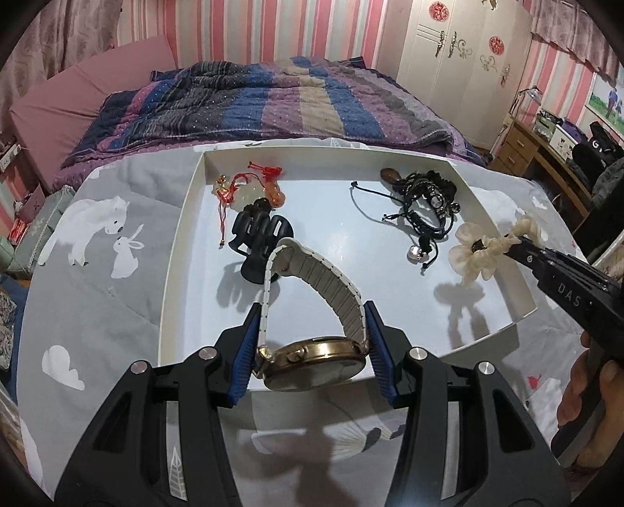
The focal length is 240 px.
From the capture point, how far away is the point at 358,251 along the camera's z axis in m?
0.220

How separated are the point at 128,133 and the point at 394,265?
1.244 metres

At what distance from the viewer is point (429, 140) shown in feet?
2.880

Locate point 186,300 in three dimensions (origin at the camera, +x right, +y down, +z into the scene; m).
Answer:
(-0.099, 0.041, 0.171)

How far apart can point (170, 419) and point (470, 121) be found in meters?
3.039

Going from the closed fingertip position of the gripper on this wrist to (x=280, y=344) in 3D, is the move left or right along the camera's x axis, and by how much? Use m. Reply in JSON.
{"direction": "left", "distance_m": 0.022}

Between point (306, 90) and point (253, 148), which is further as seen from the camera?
point (306, 90)

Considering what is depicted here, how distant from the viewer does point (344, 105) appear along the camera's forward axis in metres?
1.002

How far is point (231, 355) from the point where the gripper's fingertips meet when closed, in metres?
0.062

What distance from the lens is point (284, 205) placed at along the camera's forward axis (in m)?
0.244

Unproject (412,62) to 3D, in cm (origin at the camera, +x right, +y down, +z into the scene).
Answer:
(89.8, -165.9, 153.6)

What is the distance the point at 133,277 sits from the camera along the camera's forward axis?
0.173 metres

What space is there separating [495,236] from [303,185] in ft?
0.774

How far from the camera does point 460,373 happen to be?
6.6 cm

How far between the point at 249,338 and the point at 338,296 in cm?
5.3

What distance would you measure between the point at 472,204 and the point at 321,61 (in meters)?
2.309

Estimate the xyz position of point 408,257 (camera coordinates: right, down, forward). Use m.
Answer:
(0.095, 0.008, 0.222)

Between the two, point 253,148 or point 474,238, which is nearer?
point 474,238

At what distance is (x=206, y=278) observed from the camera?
185 millimetres

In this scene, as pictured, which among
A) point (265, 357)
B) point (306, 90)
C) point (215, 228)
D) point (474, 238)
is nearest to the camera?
point (265, 357)

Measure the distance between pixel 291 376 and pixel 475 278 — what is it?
0.168 metres

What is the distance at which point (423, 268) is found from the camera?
8.50 inches

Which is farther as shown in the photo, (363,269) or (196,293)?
(363,269)

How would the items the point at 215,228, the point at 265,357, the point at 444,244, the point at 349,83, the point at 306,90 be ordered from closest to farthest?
the point at 265,357 → the point at 215,228 → the point at 444,244 → the point at 306,90 → the point at 349,83

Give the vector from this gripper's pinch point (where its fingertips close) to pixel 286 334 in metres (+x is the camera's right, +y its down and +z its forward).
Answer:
(-0.018, 0.027, 0.037)

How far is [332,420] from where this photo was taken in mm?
132

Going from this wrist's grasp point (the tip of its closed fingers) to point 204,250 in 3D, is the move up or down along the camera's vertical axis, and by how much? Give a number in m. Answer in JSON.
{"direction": "up", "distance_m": 0.034}
